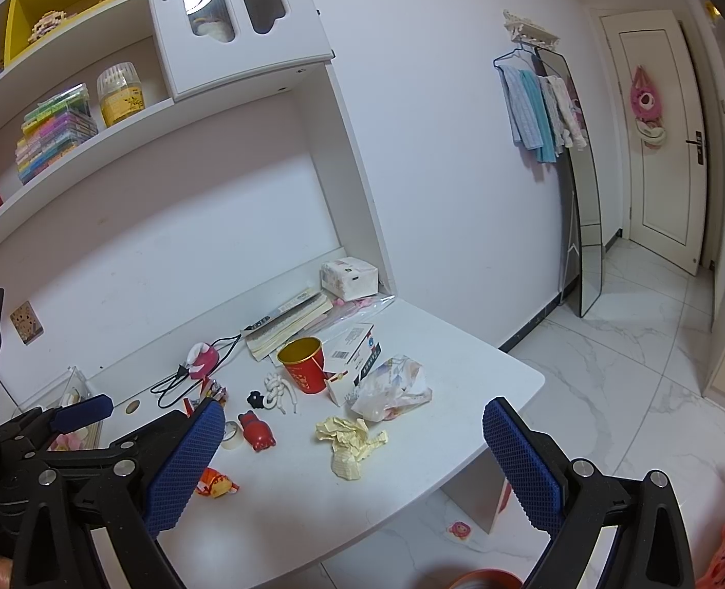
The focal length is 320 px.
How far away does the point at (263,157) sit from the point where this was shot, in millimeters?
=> Somewhere near 670 millimeters.
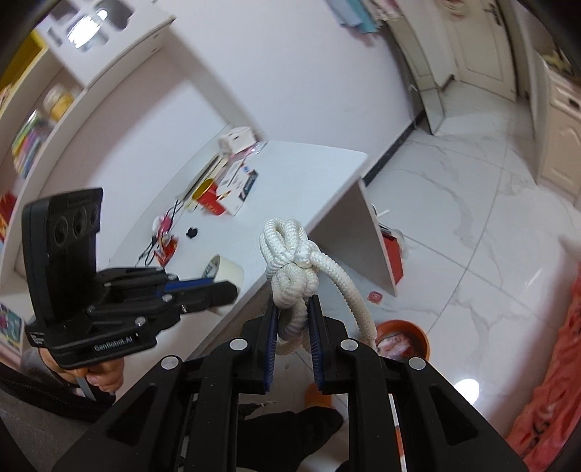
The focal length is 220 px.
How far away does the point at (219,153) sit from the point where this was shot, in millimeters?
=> Somewhere near 763 millimeters.
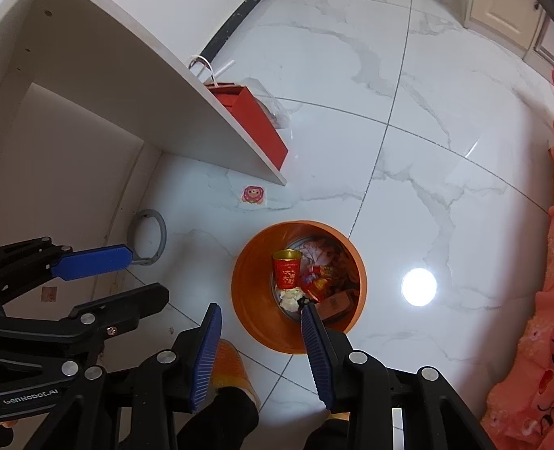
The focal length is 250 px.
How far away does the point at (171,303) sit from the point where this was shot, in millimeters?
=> Somewhere near 750 millimeters.
